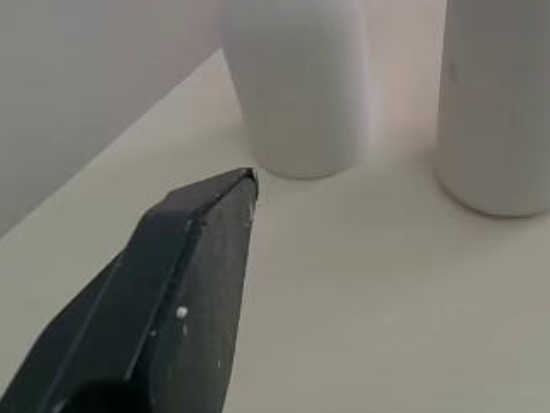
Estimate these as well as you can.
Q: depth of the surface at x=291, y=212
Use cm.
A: 37 cm
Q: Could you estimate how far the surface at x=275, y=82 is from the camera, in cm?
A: 34 cm
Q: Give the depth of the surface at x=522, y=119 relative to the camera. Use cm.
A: 29 cm
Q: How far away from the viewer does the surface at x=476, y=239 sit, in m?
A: 0.33 m
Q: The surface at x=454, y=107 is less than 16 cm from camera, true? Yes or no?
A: no
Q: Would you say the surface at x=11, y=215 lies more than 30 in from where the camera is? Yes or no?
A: no
